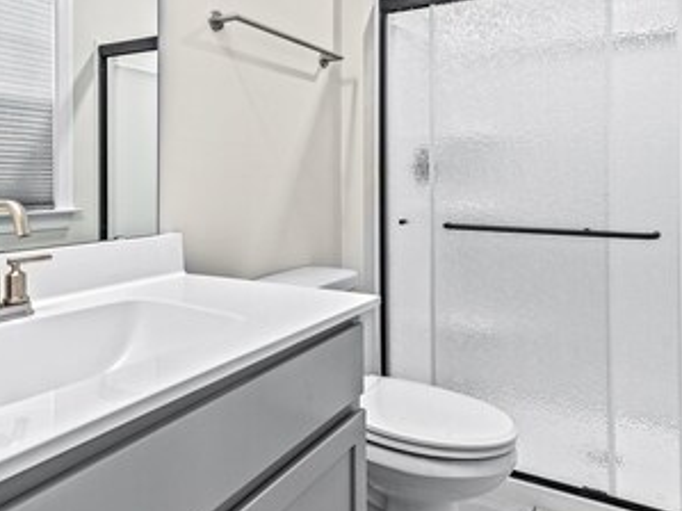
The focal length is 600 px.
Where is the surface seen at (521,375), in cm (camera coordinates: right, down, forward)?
(58, 38, 205)

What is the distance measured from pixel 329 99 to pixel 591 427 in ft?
4.46

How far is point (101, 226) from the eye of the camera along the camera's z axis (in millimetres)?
1257

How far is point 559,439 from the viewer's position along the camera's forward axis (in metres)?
2.00

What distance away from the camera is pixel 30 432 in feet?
1.75

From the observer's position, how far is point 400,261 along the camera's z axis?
226 cm

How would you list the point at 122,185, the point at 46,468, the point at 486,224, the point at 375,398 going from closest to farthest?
the point at 46,468 < the point at 122,185 < the point at 375,398 < the point at 486,224

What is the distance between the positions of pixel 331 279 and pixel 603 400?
90 cm

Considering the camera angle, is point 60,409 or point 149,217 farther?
point 149,217

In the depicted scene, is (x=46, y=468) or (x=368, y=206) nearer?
(x=46, y=468)

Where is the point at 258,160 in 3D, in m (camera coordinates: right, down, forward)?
(-0.25, -0.29, 1.75)

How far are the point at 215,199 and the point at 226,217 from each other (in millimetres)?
67

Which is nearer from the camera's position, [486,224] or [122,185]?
[122,185]

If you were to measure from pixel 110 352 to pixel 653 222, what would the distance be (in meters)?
1.53

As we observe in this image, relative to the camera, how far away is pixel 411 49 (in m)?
2.16

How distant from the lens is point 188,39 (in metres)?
1.46

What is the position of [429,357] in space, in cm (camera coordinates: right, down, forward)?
(31, 35, 222)

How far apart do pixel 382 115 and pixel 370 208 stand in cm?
36

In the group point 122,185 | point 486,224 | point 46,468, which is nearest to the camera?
point 46,468

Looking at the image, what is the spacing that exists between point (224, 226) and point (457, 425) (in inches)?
30.8

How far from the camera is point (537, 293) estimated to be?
199cm

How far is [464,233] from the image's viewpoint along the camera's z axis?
2105mm

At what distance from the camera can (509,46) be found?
1946 millimetres
